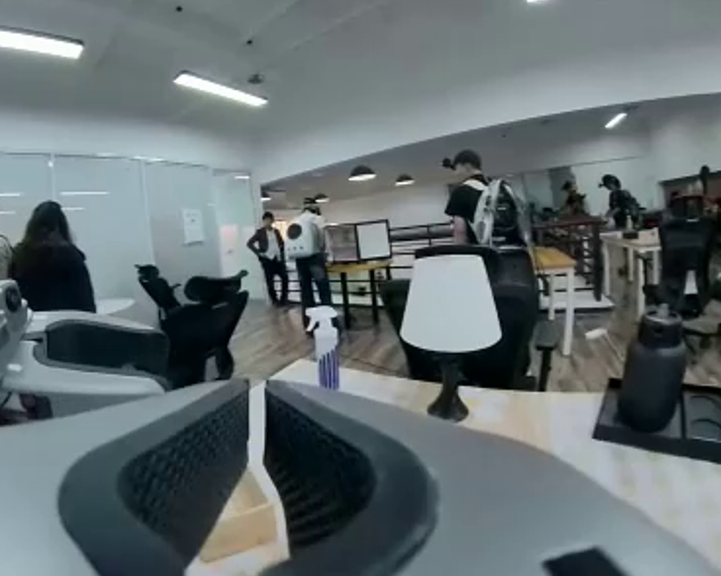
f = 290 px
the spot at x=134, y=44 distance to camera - 188.1 centimetres.
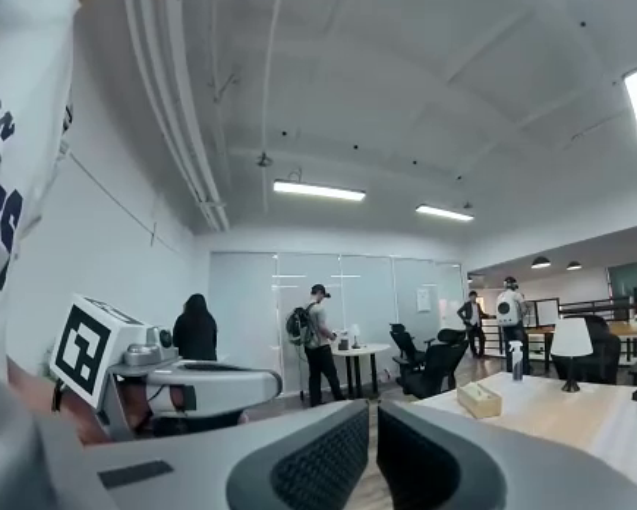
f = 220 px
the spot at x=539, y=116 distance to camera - 196.4 centimetres.
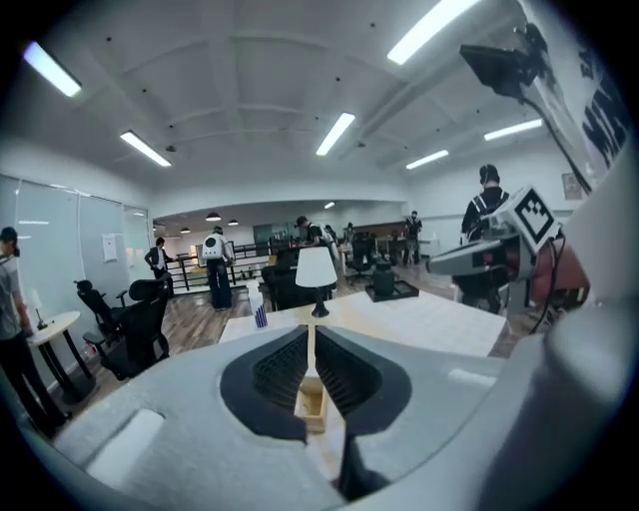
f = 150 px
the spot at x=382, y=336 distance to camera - 53.6 centimetres.
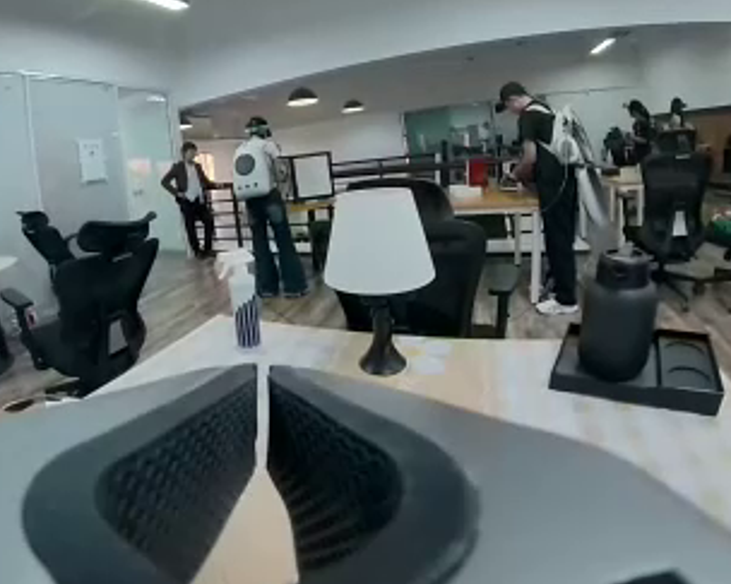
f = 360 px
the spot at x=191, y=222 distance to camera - 421.0 centimetres.
